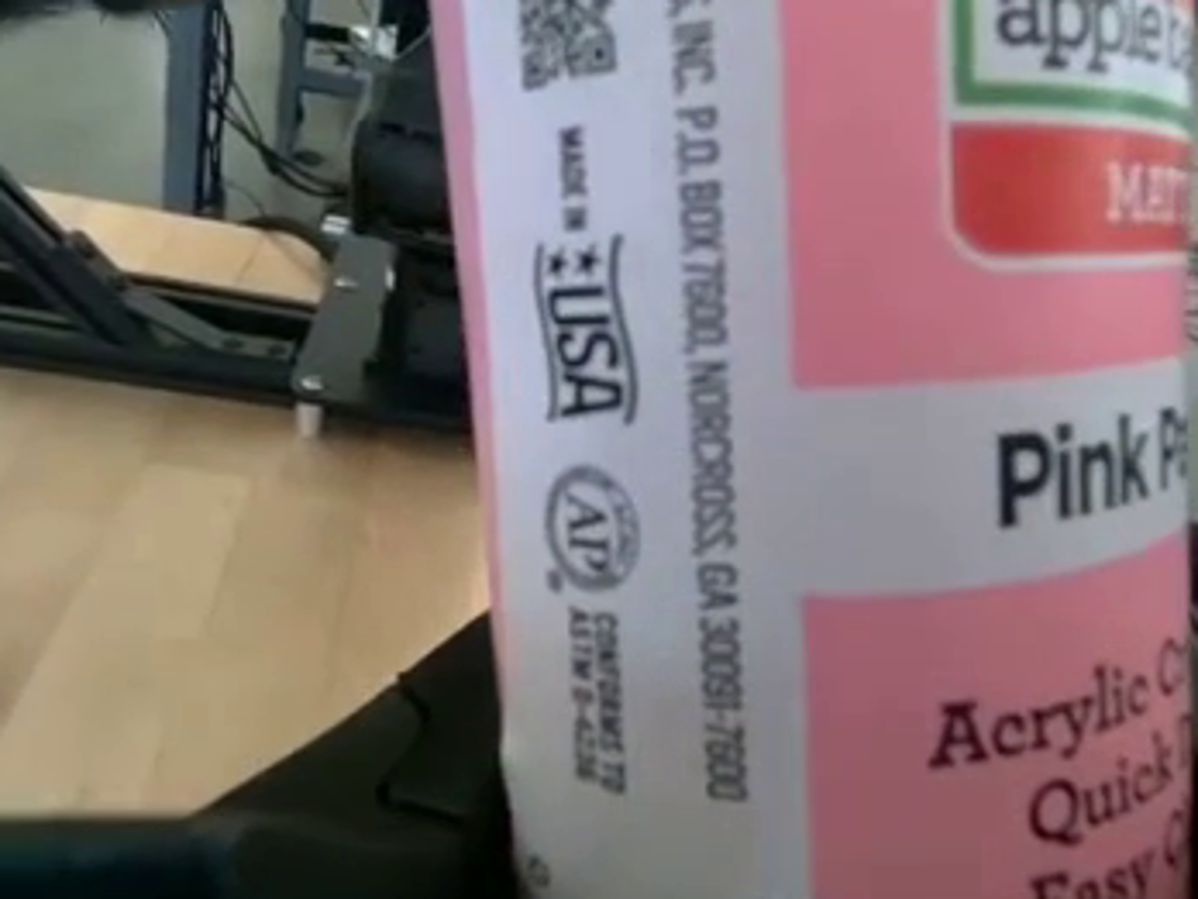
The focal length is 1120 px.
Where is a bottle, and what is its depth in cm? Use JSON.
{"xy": [817, 1], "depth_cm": 5.2}
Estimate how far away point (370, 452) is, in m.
0.520
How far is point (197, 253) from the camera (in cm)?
62.7
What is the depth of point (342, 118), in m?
2.889
